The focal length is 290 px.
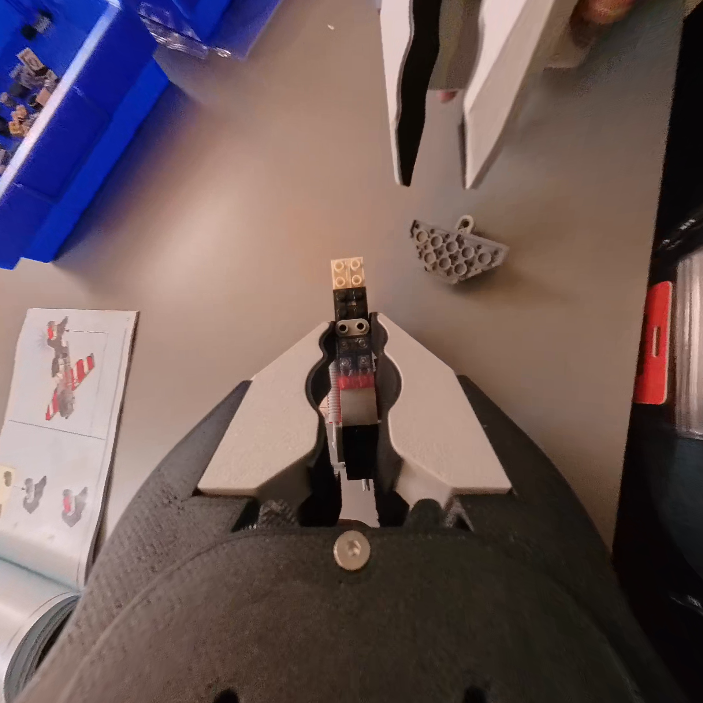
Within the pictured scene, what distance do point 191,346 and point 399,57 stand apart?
194mm

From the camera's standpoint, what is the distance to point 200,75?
0.236 meters

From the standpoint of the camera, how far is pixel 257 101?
215mm

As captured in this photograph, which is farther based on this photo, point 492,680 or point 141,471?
point 141,471

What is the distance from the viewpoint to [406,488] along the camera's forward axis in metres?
0.071

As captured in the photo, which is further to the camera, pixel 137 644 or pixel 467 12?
pixel 467 12

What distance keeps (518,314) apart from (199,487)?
0.497 feet

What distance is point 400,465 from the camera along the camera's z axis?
6.9 cm

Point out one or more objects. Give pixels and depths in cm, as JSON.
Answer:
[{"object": "tan plate", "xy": [347, 272], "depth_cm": 14.3}, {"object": "open instruction booklet", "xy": [60, 410], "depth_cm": 23.0}]

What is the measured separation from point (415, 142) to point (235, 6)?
0.233 meters

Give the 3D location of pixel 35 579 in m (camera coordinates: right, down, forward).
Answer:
(-0.217, 0.156, 0.202)

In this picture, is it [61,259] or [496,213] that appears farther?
[61,259]

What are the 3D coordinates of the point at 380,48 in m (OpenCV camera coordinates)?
(0.019, -0.196, 0.191)

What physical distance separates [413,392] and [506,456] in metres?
0.029

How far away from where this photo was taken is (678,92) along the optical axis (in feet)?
0.467

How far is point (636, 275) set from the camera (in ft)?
0.444

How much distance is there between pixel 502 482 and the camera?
0.065m

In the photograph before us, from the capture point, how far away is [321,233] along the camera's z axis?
0.611 feet
